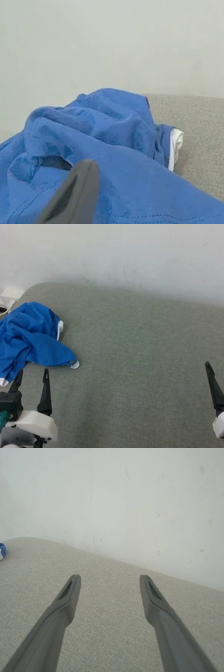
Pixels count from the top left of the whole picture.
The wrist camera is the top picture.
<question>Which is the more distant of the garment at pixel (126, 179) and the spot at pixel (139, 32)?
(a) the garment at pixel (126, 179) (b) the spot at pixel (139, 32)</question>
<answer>(b) the spot at pixel (139, 32)</answer>
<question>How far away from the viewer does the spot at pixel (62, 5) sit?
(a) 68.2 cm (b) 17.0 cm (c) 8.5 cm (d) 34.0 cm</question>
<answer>(a) 68.2 cm</answer>
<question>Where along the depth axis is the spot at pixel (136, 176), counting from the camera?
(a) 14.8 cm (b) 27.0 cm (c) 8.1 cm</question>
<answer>(b) 27.0 cm</answer>
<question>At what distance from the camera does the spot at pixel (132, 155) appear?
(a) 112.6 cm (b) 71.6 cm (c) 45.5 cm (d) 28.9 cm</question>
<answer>(d) 28.9 cm</answer>
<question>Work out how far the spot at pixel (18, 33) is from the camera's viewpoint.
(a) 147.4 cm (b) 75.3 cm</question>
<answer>(b) 75.3 cm</answer>
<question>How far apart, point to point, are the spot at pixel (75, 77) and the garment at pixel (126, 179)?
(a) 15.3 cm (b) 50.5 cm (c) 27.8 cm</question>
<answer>(b) 50.5 cm</answer>
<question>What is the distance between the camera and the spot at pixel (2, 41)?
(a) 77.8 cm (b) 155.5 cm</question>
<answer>(a) 77.8 cm</answer>
